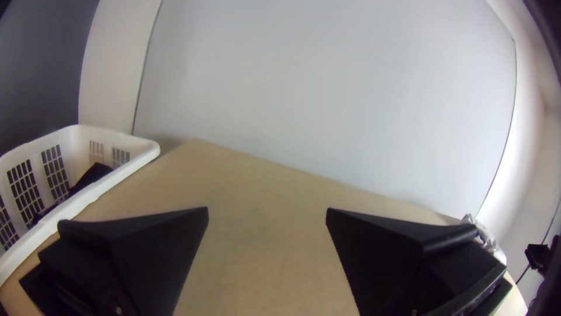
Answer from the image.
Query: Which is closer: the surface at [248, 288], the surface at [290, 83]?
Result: The surface at [248, 288].
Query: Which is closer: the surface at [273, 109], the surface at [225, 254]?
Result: The surface at [225, 254].
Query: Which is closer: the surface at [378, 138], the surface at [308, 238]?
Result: The surface at [308, 238].
